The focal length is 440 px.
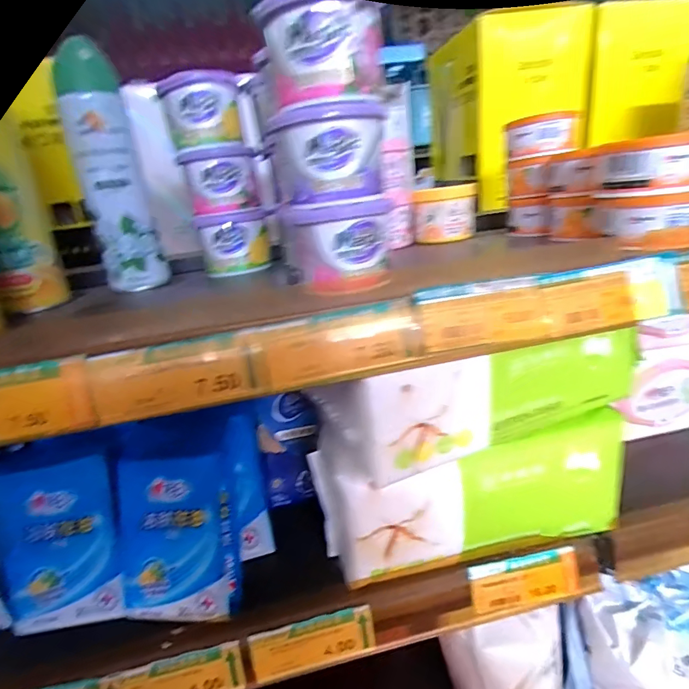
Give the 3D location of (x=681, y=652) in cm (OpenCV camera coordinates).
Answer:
(31.1, 28.4, 40.2)

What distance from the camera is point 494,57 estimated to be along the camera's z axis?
0.530m

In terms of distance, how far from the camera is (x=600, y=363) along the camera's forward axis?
0.319m

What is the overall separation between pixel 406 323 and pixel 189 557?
23.8 centimetres

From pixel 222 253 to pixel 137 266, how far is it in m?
0.074

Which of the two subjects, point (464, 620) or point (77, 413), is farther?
point (464, 620)

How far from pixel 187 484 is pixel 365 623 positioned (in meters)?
0.167

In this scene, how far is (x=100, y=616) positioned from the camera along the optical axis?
33.6cm

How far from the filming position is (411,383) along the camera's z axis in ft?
0.854

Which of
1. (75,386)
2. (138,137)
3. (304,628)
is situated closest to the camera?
(75,386)

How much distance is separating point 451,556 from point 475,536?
0.024 metres

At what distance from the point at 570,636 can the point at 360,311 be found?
1.507 ft

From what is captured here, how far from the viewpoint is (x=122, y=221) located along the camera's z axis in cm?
36.4

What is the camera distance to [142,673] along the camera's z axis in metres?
0.299

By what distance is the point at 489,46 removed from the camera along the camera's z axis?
20.67 inches

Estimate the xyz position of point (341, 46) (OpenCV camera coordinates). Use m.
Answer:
(-0.001, -0.163, 0.238)

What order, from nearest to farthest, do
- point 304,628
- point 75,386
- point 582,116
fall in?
1. point 75,386
2. point 304,628
3. point 582,116

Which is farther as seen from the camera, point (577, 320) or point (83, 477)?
point (83, 477)

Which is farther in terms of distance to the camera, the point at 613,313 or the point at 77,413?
the point at 613,313

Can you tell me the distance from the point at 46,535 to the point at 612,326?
42.3 centimetres

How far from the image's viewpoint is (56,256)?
1.223ft

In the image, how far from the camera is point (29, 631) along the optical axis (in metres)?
0.329

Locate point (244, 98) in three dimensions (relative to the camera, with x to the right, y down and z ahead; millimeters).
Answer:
(-91, -225, 399)
